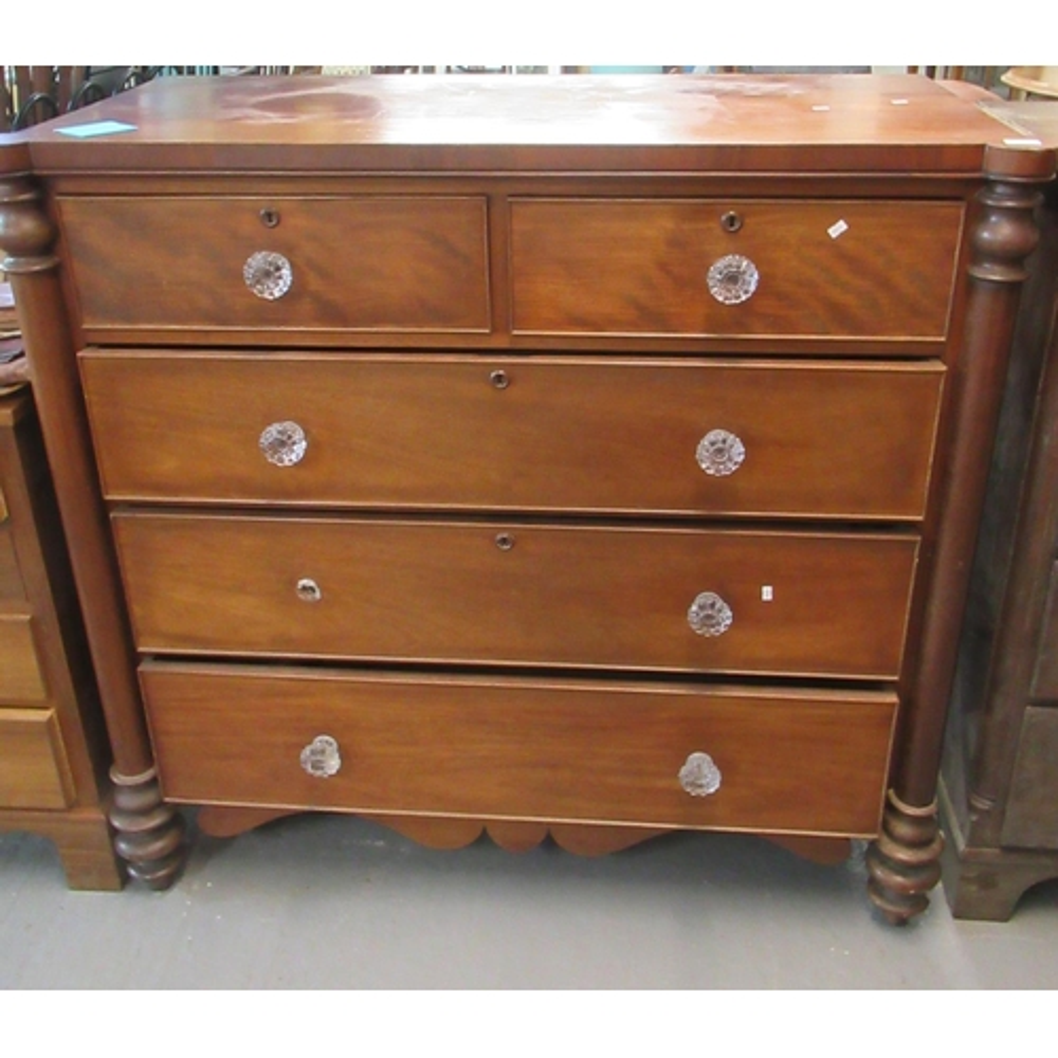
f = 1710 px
- the turned bun foot located at (904, 860) → the drawer front located at (519, 434) length: 79 cm
- distance from the surface at (828, 887) to the surface at (479, 637): 66 cm
- the drawer front located at (519, 434) depth (from camera): 213 cm
- extra depth of the surface at (828, 887) over the surface at (853, 468): 36 cm
- the turned bun foot located at (904, 860) depth from viewpoint: 232 cm
- estimated depth of the surface at (479, 637): 226 cm
